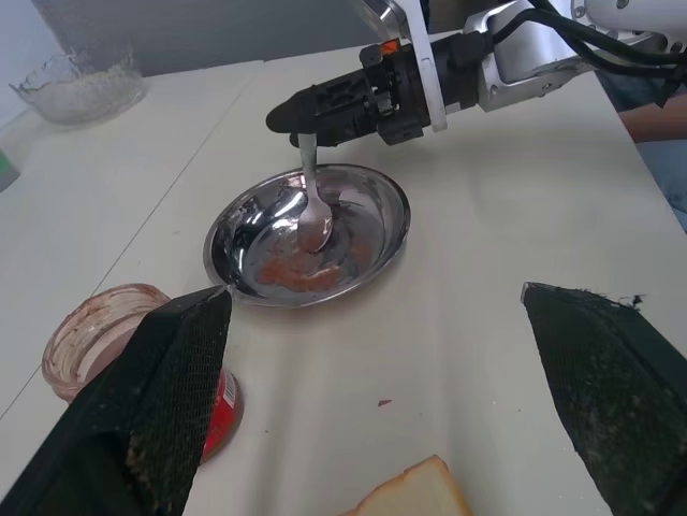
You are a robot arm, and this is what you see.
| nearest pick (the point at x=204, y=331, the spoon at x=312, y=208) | the point at x=204, y=331 |
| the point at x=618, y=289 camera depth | 22.5 cm |
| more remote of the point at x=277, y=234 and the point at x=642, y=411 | the point at x=277, y=234 |
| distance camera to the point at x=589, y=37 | 21.1 cm |
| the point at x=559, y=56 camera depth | 23.1 cm |
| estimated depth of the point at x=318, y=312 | 25.5 cm |
